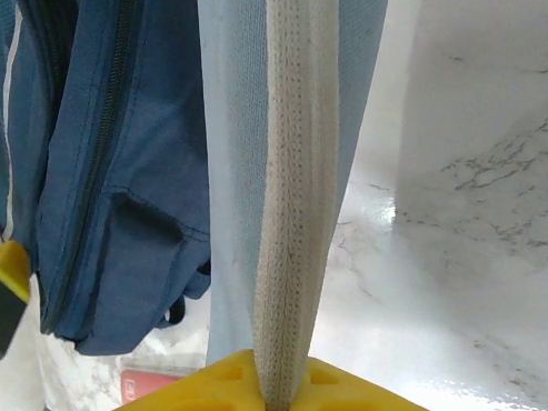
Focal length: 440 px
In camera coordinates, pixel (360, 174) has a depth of 18.0 centimetres.
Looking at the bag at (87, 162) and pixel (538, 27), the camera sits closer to pixel (538, 27).
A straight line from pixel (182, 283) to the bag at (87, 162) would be 9.1 centimetres long.
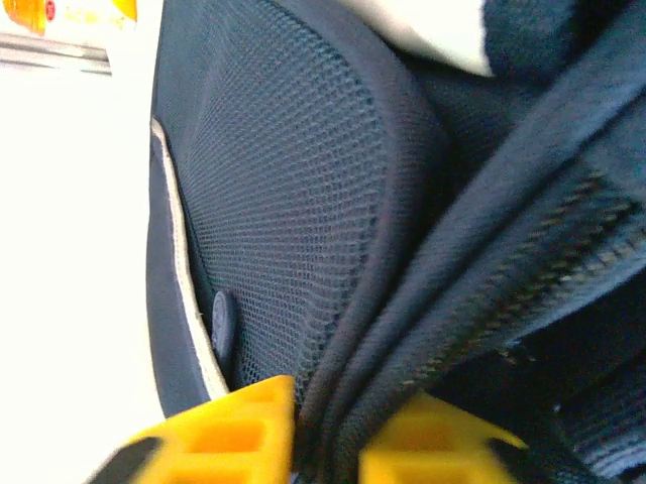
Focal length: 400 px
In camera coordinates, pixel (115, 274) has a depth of 55.9 centimetres.
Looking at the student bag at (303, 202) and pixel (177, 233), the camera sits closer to the student bag at (303, 202).
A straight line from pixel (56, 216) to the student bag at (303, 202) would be 55.2 centimetres long.
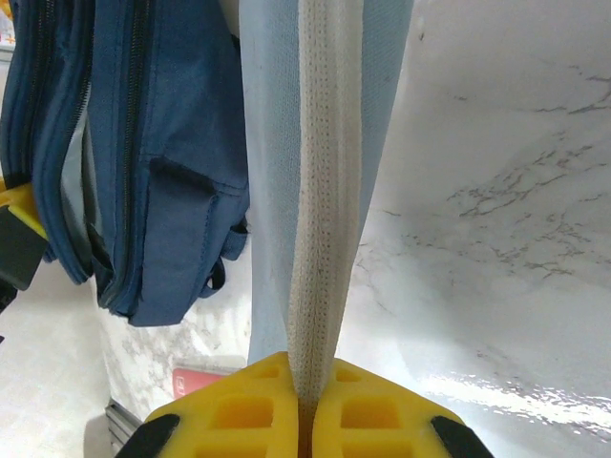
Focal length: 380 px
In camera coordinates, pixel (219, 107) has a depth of 20.3 centimetres.
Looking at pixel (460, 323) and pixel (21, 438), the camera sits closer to pixel (460, 323).
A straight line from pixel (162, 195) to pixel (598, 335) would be 20.2 centimetres long.
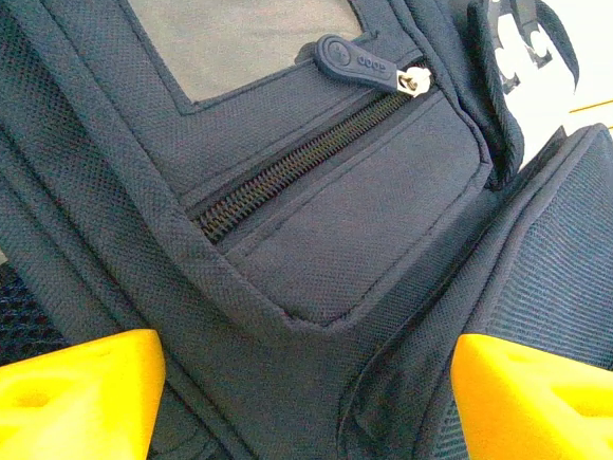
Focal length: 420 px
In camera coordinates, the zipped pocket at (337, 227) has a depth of 11.1 centimetres.
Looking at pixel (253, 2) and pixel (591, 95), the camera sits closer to pixel (253, 2).
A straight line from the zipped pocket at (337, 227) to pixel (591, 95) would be 45.2 centimetres long.
